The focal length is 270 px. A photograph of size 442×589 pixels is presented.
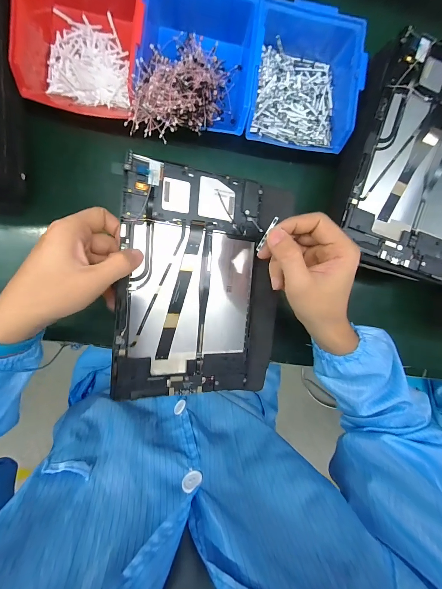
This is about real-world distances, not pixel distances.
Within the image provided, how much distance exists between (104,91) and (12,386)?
337 mm

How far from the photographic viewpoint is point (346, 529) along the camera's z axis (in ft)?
0.746

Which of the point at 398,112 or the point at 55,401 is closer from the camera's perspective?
the point at 398,112

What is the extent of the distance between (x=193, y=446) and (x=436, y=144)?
425 millimetres

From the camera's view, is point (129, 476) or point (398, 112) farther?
point (398, 112)

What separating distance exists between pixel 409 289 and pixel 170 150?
0.403 m

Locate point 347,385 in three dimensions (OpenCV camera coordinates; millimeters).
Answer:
(150, 109, 320)

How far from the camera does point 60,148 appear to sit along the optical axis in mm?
308

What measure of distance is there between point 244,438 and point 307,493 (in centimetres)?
9.0

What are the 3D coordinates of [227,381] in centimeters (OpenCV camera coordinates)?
(0.8, 10.1, 31.3)

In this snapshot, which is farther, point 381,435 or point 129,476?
point 381,435

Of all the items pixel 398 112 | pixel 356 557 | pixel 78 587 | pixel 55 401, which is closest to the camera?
pixel 78 587

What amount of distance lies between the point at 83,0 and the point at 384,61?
34.9 centimetres

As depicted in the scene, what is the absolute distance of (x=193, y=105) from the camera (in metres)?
0.290

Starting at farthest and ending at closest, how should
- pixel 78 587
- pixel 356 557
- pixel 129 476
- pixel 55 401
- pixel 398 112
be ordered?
1. pixel 55 401
2. pixel 398 112
3. pixel 129 476
4. pixel 356 557
5. pixel 78 587

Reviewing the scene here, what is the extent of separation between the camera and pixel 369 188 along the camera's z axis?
11.66 inches

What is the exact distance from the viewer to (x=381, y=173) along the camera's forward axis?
29.8 cm

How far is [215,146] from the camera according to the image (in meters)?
0.363

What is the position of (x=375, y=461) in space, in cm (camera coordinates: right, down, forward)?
(17.2, 18.6, 29.8)

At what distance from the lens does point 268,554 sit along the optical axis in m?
0.213

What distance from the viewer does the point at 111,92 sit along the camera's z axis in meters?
0.313

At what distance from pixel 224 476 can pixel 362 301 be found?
366 millimetres

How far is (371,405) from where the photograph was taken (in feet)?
1.029
